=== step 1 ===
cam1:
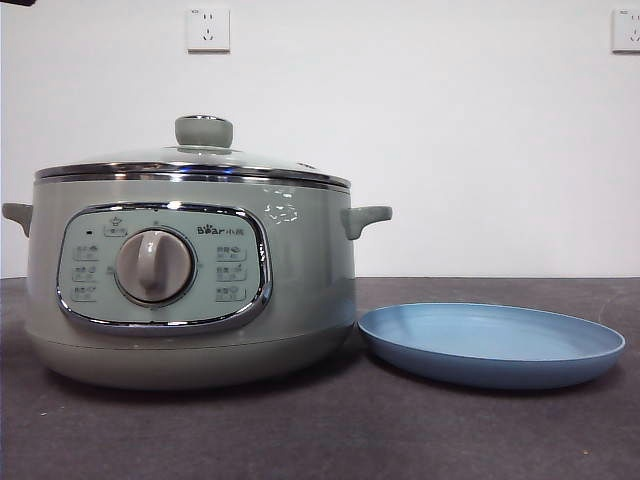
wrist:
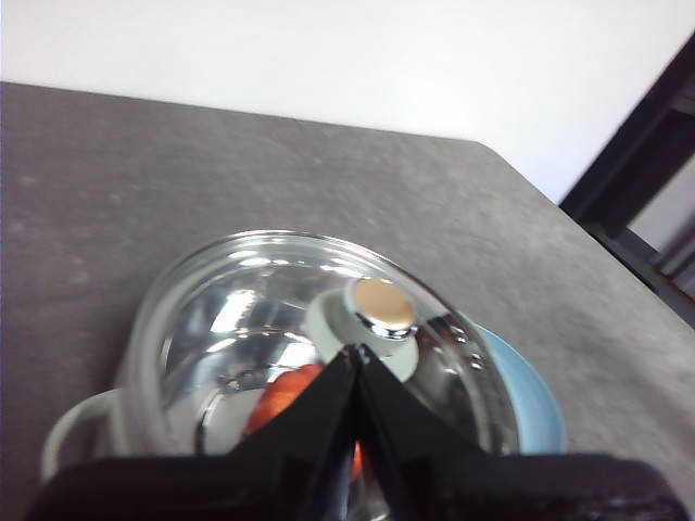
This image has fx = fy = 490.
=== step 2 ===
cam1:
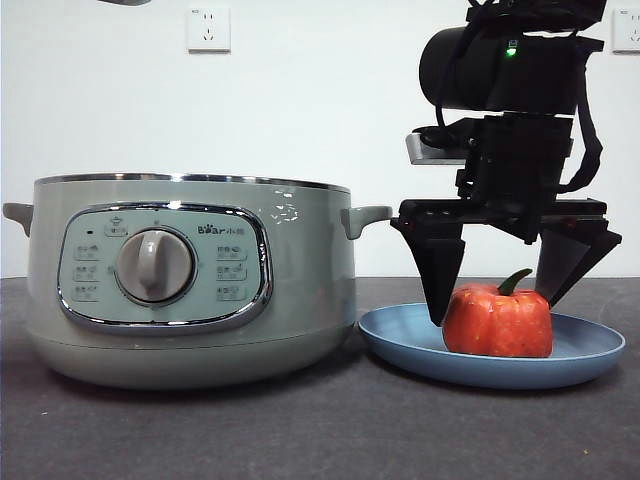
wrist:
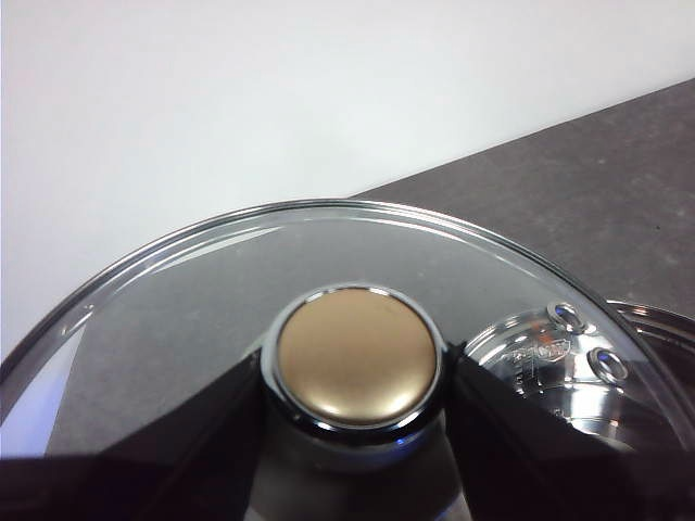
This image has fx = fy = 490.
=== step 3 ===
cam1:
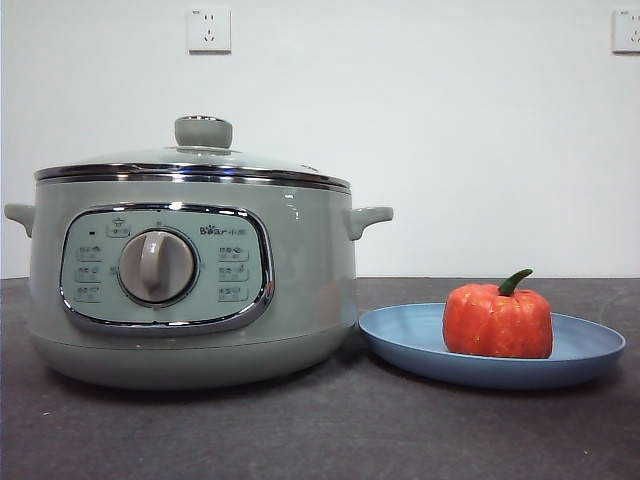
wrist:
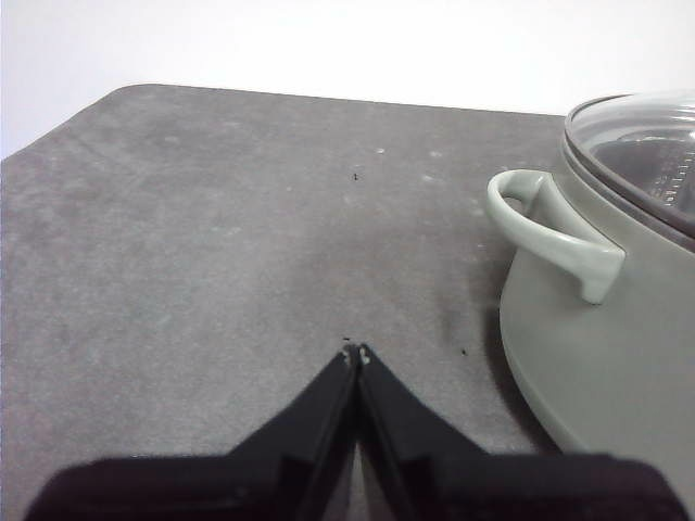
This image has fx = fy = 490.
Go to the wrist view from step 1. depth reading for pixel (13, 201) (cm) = 47
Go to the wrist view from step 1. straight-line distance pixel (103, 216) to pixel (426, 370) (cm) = 36
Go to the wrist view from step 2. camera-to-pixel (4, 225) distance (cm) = 69
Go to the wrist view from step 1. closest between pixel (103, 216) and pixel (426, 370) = pixel (426, 370)
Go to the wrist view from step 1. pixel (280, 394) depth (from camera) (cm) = 32
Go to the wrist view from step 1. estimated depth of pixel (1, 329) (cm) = 37
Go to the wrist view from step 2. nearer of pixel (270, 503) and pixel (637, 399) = pixel (270, 503)
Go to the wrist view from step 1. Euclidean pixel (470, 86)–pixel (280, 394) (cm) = 88
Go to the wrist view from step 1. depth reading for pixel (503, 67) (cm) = 103
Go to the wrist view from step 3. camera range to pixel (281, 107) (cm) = 68
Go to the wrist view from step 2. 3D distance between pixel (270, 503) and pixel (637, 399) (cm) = 12
